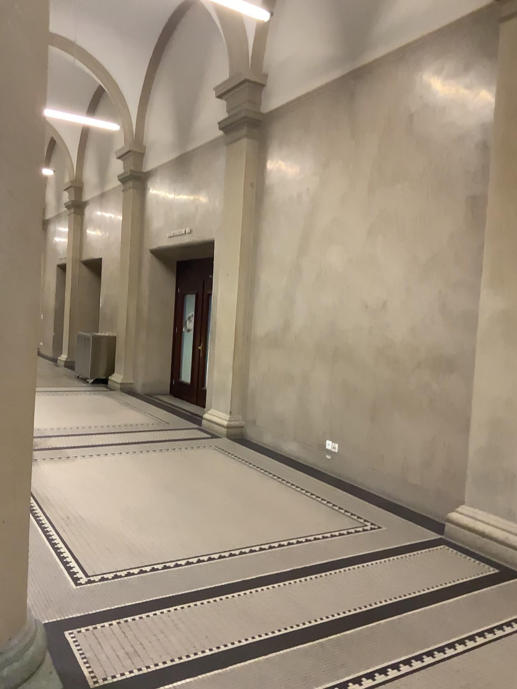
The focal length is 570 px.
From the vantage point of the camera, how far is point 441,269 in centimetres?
482

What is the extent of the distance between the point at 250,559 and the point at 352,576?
26.4 inches

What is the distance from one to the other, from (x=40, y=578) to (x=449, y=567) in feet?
8.63

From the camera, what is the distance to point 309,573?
12.0 ft

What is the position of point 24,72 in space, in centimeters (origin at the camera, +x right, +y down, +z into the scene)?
(-88, -100, 216)

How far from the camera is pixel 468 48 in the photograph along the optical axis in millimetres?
4578

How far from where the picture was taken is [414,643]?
2.92 metres

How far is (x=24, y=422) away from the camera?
7.43 feet

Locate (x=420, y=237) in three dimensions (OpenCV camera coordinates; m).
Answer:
(1.41, -0.87, 4.97)

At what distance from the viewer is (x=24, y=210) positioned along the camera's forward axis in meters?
2.17

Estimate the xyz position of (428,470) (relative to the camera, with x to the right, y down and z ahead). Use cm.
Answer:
(148, 116, 497)

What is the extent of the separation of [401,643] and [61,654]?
1.65m

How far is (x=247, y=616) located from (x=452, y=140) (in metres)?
3.91

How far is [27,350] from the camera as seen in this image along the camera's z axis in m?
2.24

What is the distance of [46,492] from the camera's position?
4.91 meters

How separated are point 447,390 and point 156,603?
2891 mm

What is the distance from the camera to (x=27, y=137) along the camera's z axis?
2178 mm

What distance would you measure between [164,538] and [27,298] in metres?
2.39
